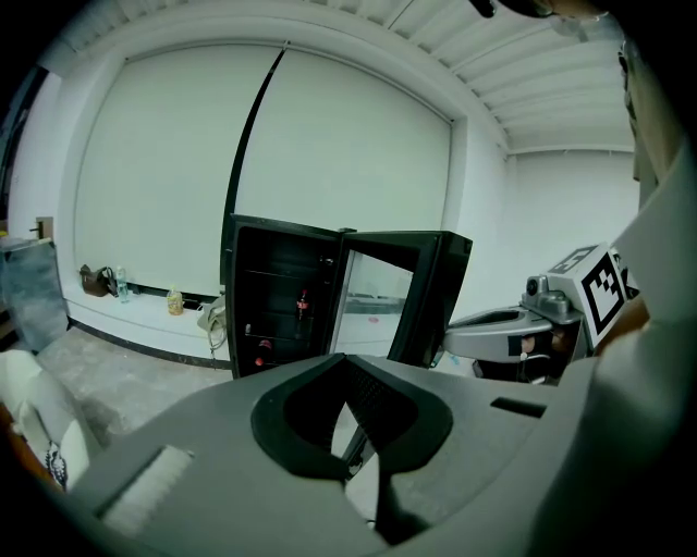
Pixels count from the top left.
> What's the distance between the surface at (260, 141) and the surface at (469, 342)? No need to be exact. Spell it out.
one thousand three hundred eighty-eight millimetres
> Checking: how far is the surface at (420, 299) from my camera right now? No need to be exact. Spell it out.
one hundred thirty-eight millimetres
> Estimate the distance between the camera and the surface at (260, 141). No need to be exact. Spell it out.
eight hundred fifty millimetres
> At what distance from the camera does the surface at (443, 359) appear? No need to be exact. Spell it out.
one thousand five hundred forty-six millimetres
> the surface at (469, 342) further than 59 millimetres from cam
yes
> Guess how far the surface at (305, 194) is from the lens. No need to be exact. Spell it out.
one thousand thirty-two millimetres
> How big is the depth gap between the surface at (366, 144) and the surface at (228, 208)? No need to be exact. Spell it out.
one hundred sixty-eight millimetres
